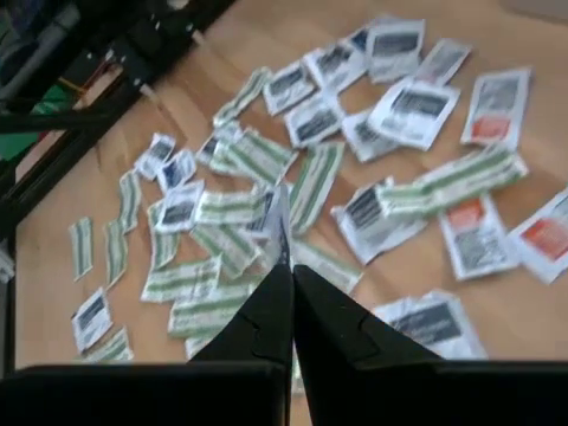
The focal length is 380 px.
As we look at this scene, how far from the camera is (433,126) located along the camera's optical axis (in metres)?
0.281

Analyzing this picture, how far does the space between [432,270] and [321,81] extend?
211mm

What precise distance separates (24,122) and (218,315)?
434 millimetres

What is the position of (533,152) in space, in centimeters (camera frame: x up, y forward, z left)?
(3.7, 24.2, -15.2)

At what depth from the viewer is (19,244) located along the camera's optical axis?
21.55 inches

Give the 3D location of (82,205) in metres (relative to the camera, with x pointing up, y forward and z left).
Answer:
(0.010, 0.501, 0.275)

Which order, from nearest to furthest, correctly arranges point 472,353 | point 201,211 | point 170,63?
1. point 472,353
2. point 201,211
3. point 170,63

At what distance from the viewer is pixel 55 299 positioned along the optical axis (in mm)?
429

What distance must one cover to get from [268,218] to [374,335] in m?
0.260

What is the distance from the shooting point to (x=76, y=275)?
43.0 centimetres

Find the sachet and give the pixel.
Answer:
(276, 231)

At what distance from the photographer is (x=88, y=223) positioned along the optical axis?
467 mm

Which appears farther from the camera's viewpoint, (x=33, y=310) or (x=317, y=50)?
(x=33, y=310)

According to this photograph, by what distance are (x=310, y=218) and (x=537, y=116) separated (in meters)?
0.162

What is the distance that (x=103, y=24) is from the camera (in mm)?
501

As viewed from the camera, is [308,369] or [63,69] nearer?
[308,369]

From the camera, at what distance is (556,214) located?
0.218 metres

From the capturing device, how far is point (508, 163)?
240 mm
